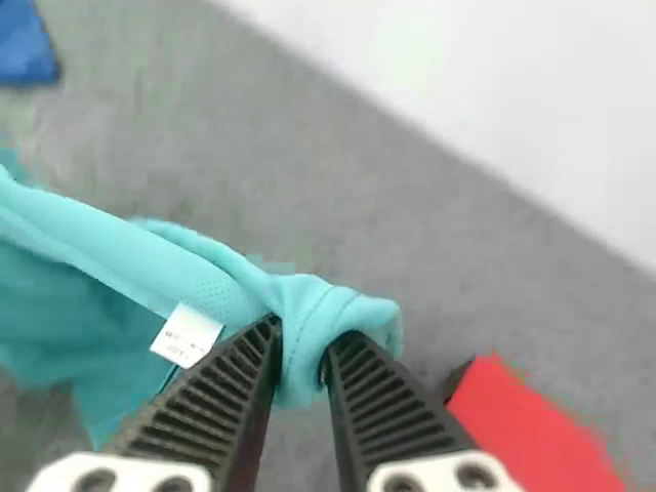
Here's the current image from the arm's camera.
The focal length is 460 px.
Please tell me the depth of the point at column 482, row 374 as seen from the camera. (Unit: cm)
32 centimetres

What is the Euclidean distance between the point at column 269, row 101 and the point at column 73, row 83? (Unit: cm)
17 centimetres

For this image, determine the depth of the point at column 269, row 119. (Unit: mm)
450 millimetres

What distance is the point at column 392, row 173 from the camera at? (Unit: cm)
47 centimetres

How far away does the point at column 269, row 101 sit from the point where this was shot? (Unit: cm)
46 centimetres

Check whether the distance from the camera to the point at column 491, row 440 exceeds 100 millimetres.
yep

